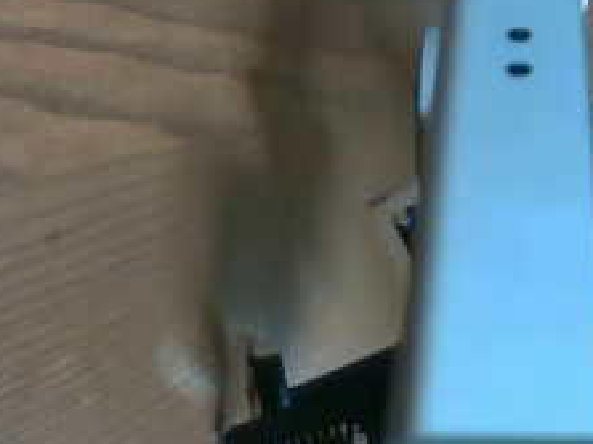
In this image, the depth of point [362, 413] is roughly 0.29 m.
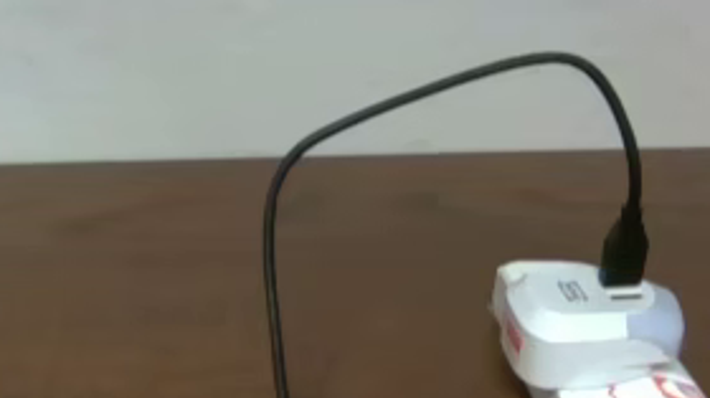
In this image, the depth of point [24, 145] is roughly 0.60 m.
